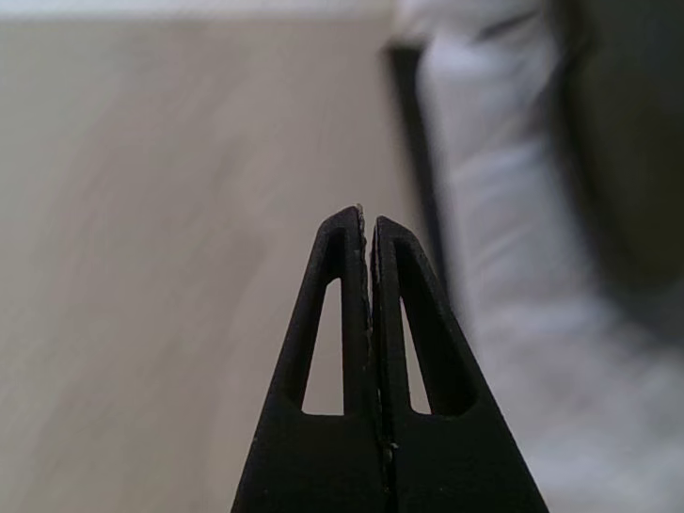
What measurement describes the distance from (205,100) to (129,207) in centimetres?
13.5

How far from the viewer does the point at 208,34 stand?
0.596m

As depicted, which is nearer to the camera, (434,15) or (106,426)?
(106,426)

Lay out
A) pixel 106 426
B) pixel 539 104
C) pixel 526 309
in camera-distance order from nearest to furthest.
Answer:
pixel 106 426 → pixel 526 309 → pixel 539 104

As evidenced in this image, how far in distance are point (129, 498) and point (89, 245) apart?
0.188 m

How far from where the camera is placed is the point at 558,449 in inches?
15.82

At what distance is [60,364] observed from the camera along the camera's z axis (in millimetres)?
387

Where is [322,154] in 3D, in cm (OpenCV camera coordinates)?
(-1.8, -8.7, 52.2)

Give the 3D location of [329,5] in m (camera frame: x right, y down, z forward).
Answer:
(-0.014, -0.261, 0.636)

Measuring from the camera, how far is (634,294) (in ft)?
1.402

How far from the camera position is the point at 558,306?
1.488 ft

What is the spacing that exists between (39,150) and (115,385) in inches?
8.82

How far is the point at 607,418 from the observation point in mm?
415

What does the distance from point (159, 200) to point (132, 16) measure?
0.794ft

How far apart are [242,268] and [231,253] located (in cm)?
1.6

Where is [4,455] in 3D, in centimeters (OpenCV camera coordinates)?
(-20.2, 11.9, 35.1)

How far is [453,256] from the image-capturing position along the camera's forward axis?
471mm

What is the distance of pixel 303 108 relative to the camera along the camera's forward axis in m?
0.552

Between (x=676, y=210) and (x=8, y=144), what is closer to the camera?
(x=676, y=210)

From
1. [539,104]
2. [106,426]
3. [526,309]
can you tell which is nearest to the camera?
[106,426]

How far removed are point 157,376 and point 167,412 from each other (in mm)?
26

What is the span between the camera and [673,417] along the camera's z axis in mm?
419

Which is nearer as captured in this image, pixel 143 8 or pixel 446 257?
pixel 446 257
